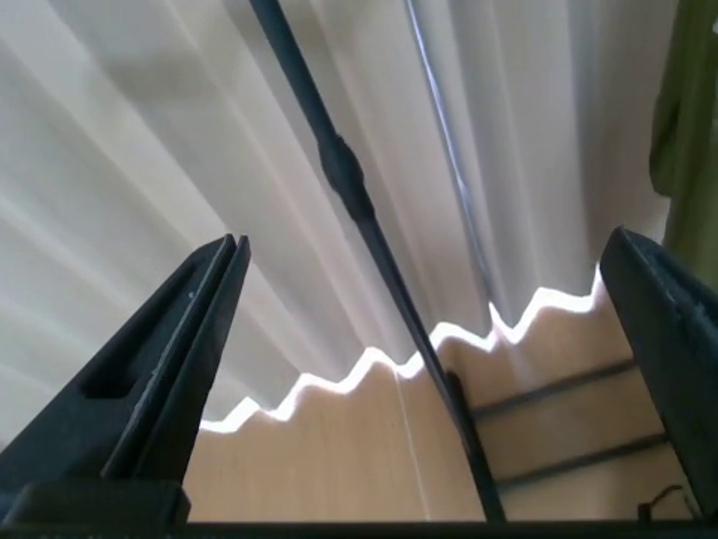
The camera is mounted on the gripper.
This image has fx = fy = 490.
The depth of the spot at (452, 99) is 61 cm.
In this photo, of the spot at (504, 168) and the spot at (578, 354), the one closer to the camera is the spot at (504, 168).
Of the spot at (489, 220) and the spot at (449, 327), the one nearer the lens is the spot at (489, 220).
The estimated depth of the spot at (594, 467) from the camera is 87 cm.
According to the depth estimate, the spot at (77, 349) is 91 cm from the camera.
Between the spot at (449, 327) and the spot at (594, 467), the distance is 39 cm.
